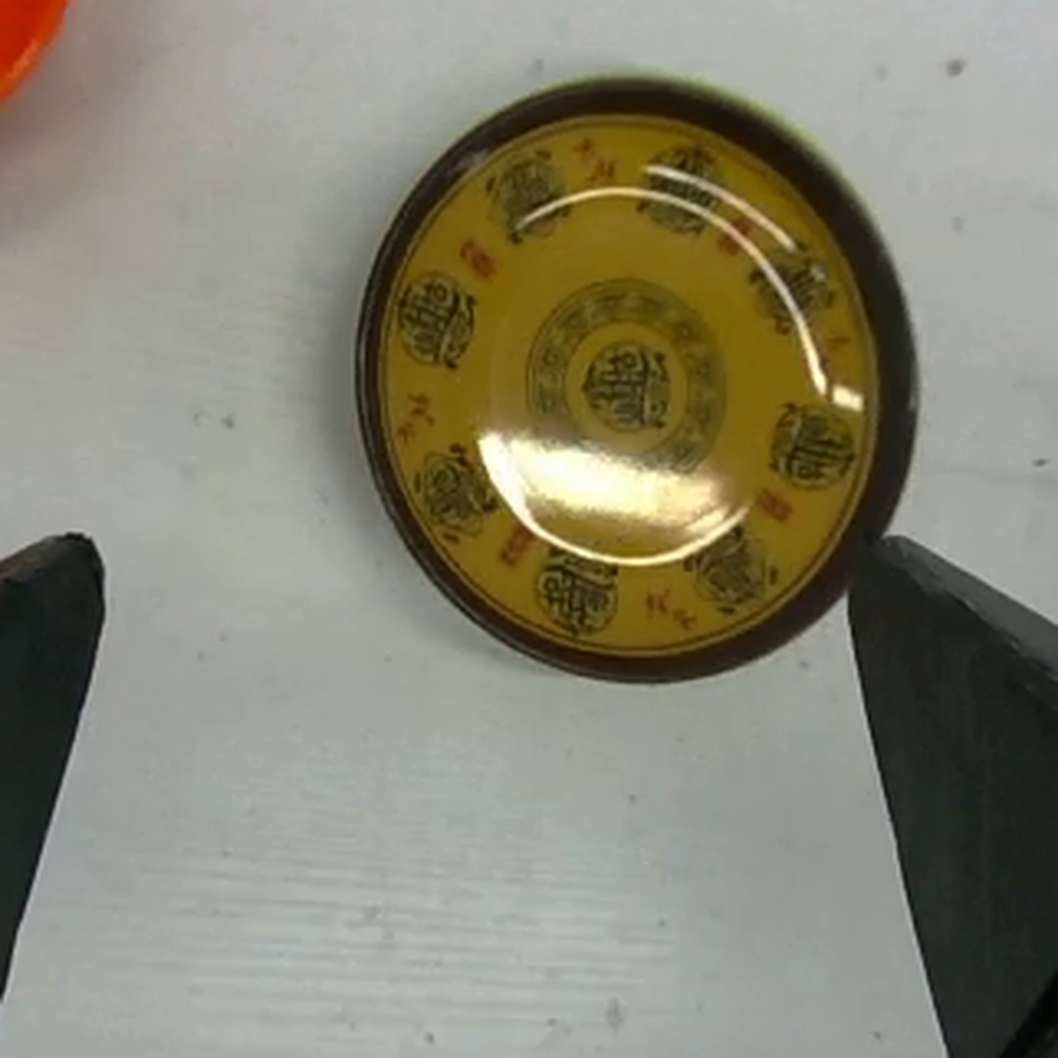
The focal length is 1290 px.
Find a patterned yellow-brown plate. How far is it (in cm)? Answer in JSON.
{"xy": [639, 346], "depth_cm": 33.4}
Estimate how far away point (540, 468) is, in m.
0.325
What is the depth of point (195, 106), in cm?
32.5
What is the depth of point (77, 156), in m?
0.317
